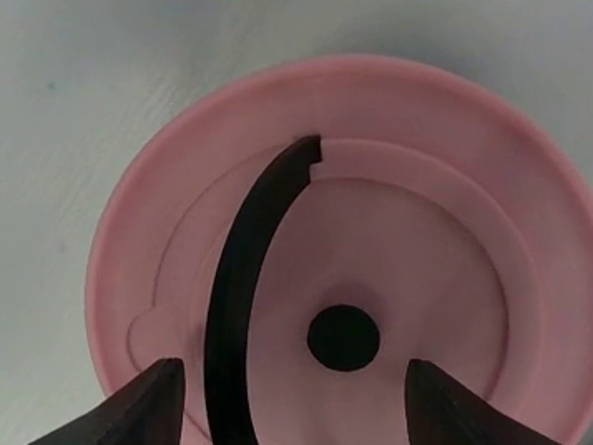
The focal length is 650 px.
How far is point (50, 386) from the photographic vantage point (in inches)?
9.36

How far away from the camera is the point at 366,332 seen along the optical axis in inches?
5.72

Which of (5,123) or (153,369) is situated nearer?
(153,369)

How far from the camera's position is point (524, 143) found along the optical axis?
13.2cm

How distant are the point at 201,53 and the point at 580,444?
0.191 meters

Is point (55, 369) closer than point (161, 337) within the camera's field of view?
No

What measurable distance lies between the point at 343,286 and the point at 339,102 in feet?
0.131

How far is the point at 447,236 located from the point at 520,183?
18 mm

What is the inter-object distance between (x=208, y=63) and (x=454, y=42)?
7.5 cm

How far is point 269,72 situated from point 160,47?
0.273 ft

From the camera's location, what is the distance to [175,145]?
0.455ft

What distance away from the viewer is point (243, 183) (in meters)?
0.141

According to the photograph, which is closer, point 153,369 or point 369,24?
point 153,369

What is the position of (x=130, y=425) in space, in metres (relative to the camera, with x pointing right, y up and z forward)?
(-0.026, -0.032, 0.100)

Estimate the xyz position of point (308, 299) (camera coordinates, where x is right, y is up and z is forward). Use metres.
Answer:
(0.003, -0.018, 0.146)

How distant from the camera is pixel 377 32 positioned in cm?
20.1

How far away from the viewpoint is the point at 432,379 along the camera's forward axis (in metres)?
0.124

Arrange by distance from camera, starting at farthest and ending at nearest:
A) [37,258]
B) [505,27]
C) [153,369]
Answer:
[37,258], [505,27], [153,369]

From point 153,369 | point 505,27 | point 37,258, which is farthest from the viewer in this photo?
point 37,258

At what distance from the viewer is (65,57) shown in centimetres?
20.8

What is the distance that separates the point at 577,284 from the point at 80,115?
0.157 meters

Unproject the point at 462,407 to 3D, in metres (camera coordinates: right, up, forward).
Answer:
(0.028, -0.031, 0.107)

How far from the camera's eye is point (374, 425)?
0.153m
